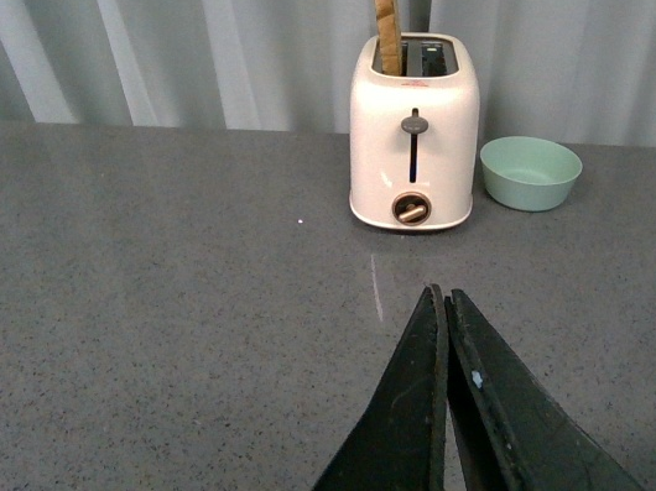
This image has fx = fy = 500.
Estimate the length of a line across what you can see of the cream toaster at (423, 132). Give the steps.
Actual size ≈ 12.1 cm
Edges: (351, 128), (477, 135)
Size in the image = sqrt((477 - 351)^2 + (135 - 128)^2) = 126 px
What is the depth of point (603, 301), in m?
0.453
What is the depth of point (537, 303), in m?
0.449
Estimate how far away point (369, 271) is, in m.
0.483
